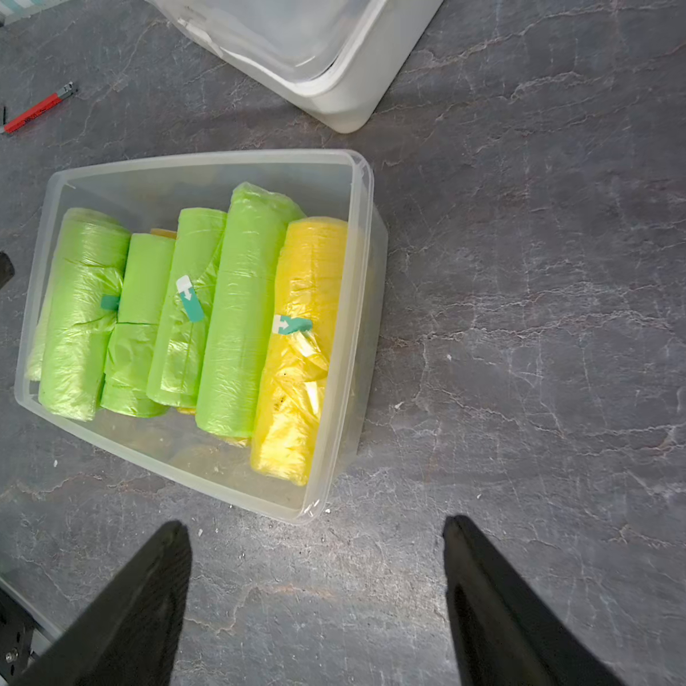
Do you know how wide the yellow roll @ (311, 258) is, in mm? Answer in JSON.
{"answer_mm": 37}

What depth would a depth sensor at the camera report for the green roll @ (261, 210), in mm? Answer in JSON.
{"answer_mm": 236}

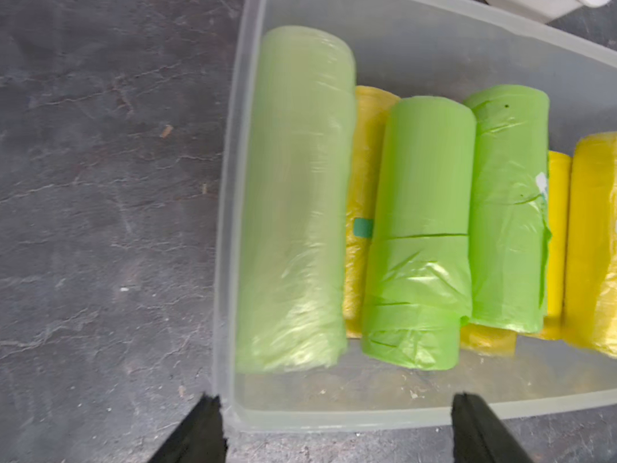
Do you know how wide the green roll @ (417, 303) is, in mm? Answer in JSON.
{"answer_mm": 47}

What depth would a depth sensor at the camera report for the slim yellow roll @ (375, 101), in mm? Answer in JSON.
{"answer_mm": 228}

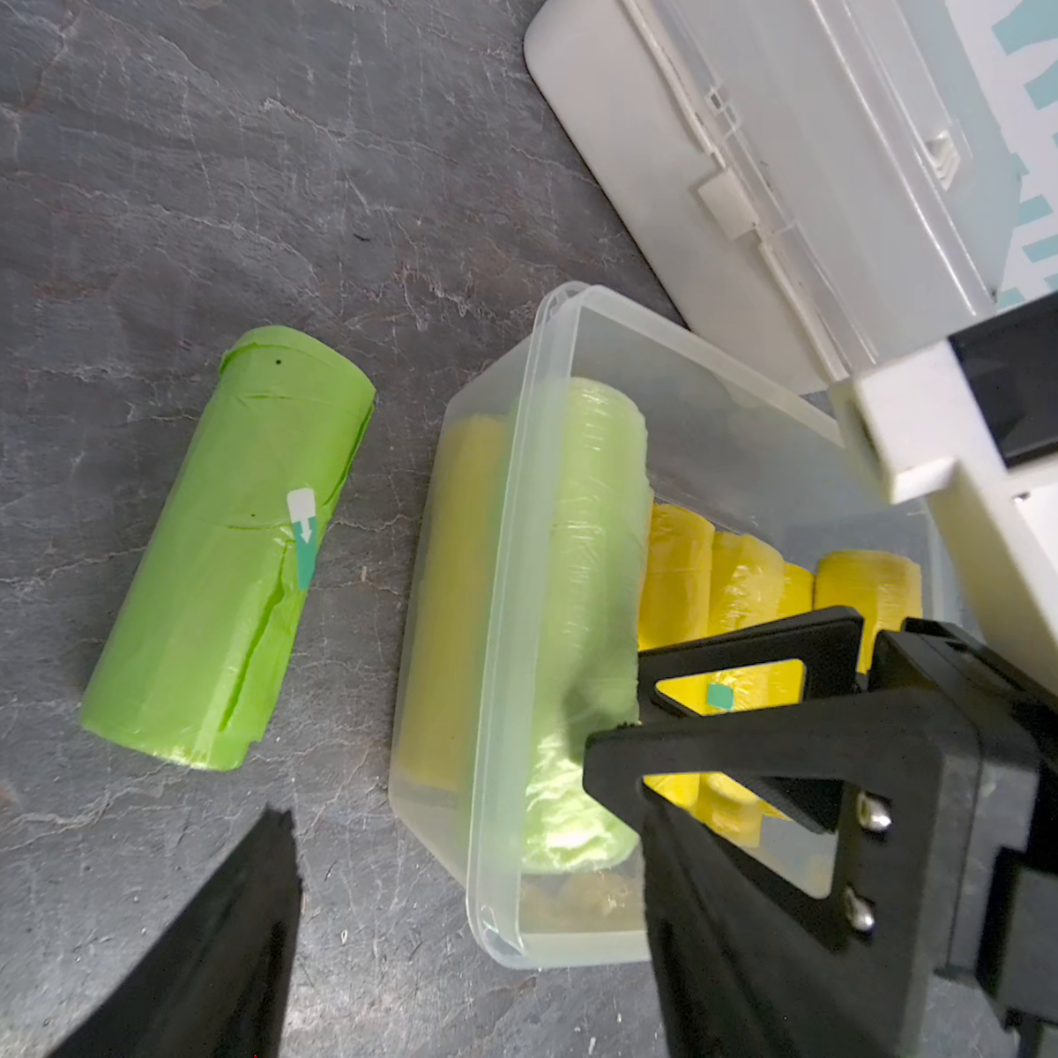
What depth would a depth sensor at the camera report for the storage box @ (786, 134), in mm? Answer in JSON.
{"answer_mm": 271}

